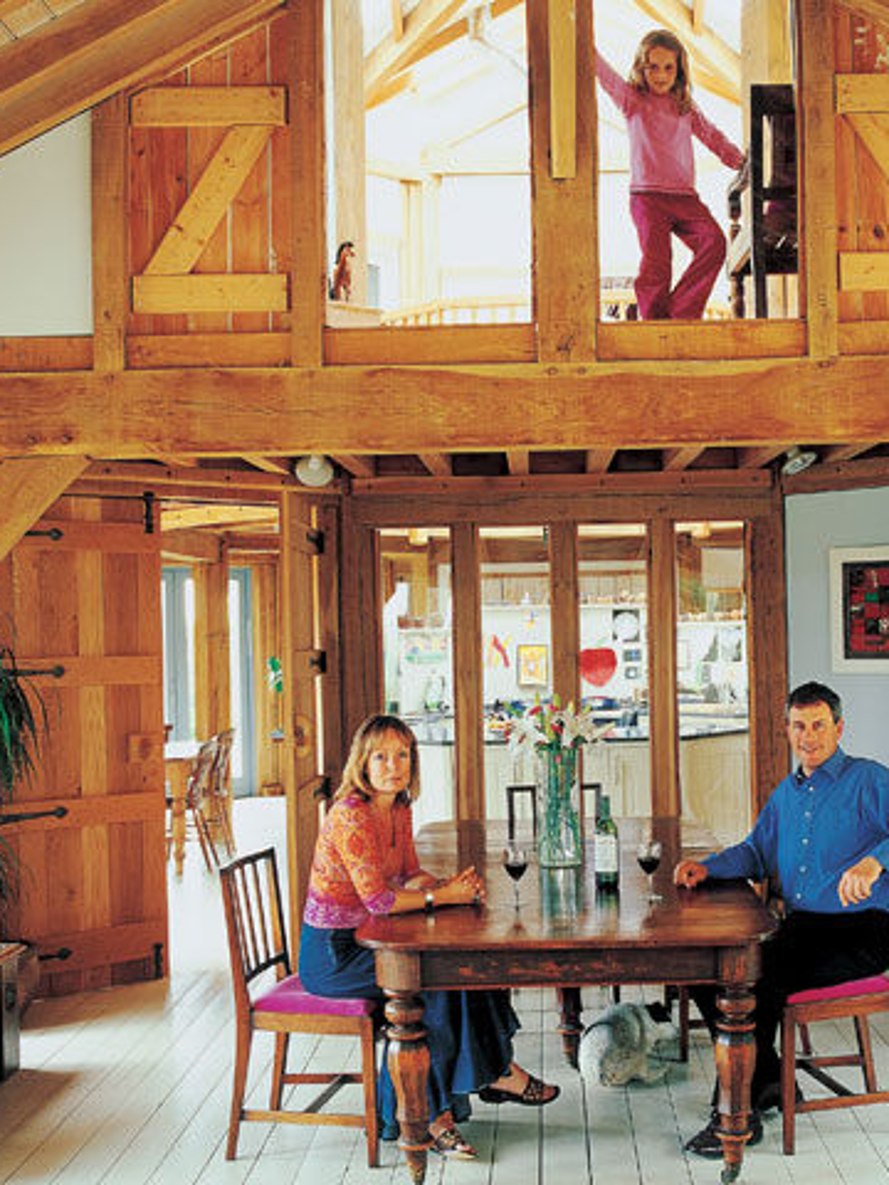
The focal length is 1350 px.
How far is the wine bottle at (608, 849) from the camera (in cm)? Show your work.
Endpoints: (606, 794), (605, 892)
Physical span ≈ 32.1 cm
Apparent span = sqrt((606 - 605)^2 + (892 - 794)^2) = 98 px
Depth = focal length * physical span / apparent span = 1350 * 32.1 / 98 = 442.2 cm
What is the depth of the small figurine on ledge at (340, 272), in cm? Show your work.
Endpoints: (345, 240), (339, 302)
Physical span ≈ 33.3 cm
Apparent span = sqrt((345 - 339)^2 + (302 - 240)^2) = 62 px
Depth = focal length * physical span / apparent span = 1350 * 33.3 / 62 = 725.1 cm
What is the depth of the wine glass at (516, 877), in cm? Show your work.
Endpoints: (515, 841), (515, 909)
Physical span ≈ 21.0 cm
Apparent span = 909 - 841 = 68 px
Depth = focal length * physical span / apparent span = 1350 * 21.0 / 68 = 416.9 cm
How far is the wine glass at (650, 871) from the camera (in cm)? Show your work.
Endpoints: (652, 838), (650, 900)
Physical span ≈ 19.4 cm
Apparent span = sqrt((652 - 650)^2 + (900 - 838)^2) = 62 px
Depth = focal length * physical span / apparent span = 1350 * 19.4 / 62 = 422.4 cm
